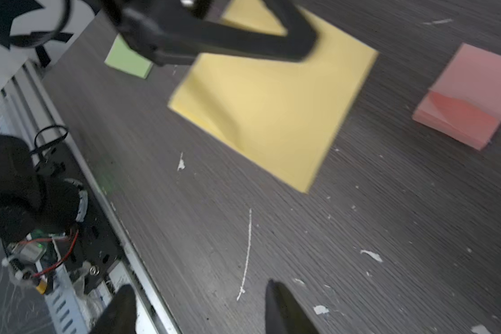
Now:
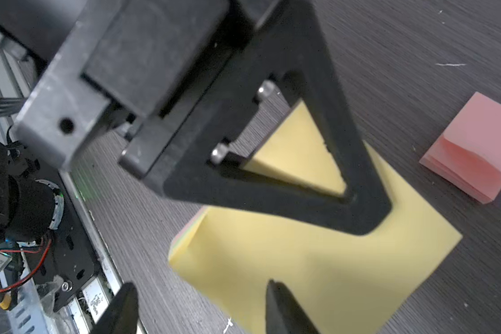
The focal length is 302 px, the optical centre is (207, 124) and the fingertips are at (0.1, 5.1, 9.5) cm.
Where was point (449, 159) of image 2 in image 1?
[440, 111]
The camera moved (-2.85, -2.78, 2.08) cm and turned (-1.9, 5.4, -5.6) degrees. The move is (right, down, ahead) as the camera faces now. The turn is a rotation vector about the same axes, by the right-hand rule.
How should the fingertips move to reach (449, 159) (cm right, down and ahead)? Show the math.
Same point in image 1: (440, 111)
Lens distortion: small
Corrected for the turn = (440, 111) rotated by (1.9, -5.4, 5.6) degrees = (398, 122)
Shift in x = 398 − 449 = -51 px
Pixels from centre = 398 − 207 = 191 px
Depth = (focal length × move right − pixels from centre × move ahead) / shift = (302 × (-2.85) − 191 × 2.08) / (-51) = (-860.7 − 397.28) / (-51) = -1257.98 / (-51) = 24.7 cm
Right of the camera ≈ 19.9 cm
Down from the camera ≈ 2.7 cm
Offset = (right, down, depth) − fingertips = (19.9, 2.7, 24.7) − (0.1, 5.1, 9.5) = (19.8, -2.4, 15.2) cm
Would closing now pinch that exact spot? no
